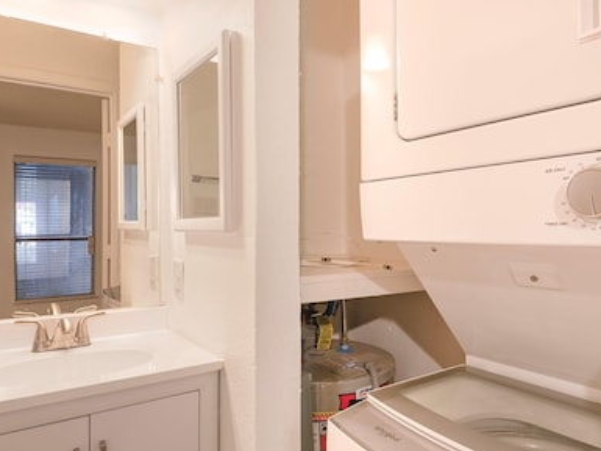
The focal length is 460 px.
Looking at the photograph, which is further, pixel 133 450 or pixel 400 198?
pixel 133 450

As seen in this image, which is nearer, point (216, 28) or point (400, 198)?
point (400, 198)

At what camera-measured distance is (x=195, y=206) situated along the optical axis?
186 cm

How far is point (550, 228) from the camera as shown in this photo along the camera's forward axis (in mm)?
855

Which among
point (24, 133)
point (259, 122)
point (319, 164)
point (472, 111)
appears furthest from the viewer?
point (319, 164)

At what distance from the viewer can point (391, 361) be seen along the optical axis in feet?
6.66

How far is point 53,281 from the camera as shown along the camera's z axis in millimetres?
2059

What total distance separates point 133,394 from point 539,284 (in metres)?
1.27

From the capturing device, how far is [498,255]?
1.07 meters

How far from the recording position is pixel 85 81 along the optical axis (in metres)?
2.15

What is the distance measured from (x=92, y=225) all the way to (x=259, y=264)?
3.48 ft

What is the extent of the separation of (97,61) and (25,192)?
0.67m

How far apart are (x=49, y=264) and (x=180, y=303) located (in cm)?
58

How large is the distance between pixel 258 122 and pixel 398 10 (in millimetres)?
545

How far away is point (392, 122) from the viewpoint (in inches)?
47.3

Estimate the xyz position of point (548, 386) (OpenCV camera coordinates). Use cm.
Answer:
(69, 44, 124)

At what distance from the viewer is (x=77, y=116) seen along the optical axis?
214 centimetres

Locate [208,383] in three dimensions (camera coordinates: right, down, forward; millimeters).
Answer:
(-331, 573, 1692)

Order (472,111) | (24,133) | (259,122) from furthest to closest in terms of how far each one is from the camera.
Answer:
(24,133), (259,122), (472,111)

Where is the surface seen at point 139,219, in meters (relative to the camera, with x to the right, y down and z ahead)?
(-0.76, -0.03, 2.23)

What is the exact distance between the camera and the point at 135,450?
5.02 feet

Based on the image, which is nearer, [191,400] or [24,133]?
[191,400]

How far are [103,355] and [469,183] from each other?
62.9 inches
